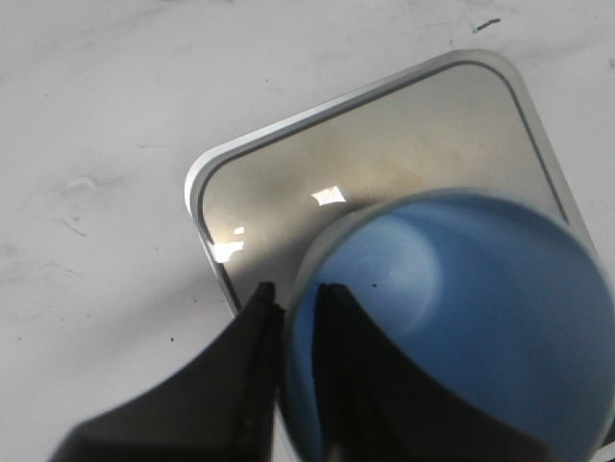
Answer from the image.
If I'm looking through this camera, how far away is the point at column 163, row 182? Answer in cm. 21 cm
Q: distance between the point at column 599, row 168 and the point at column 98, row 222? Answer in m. 0.24 m
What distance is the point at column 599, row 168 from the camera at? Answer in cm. 23 cm
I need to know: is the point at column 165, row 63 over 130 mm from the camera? yes
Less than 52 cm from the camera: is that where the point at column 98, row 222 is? yes
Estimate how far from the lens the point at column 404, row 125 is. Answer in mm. 184 mm
